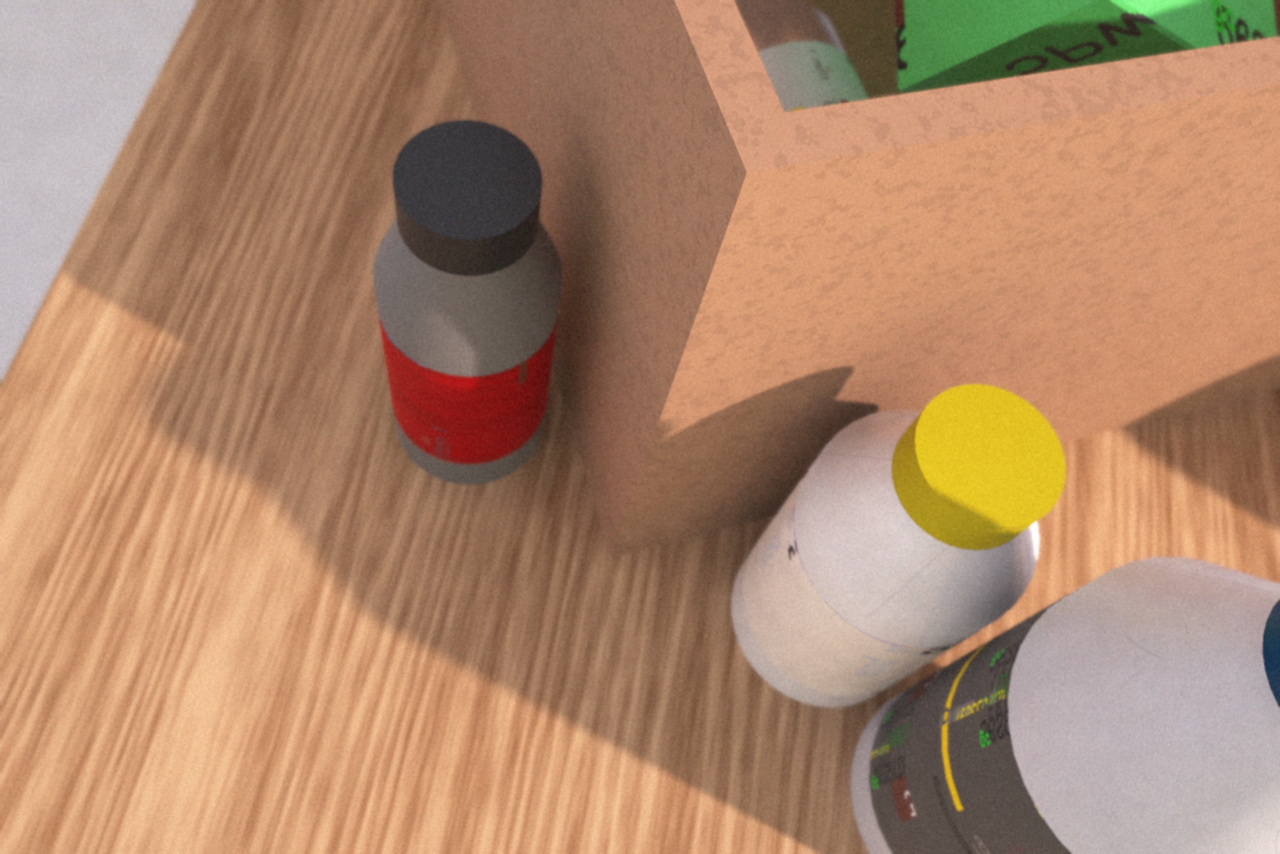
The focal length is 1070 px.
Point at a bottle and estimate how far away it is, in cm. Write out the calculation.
Position in the image: (898, 544)
Edges: (834, 437), (960, 642)
Apparent size = sqrt((960 - 834)**2 + (642 - 437)**2) = 241 px
Actual size ~ 5.1 cm
Depth = focal length * actual size / apparent size = 1070 * 5.1 / 241 = 22.6 cm
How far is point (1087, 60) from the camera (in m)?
0.237
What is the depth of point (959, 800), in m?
0.222
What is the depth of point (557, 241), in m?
0.281
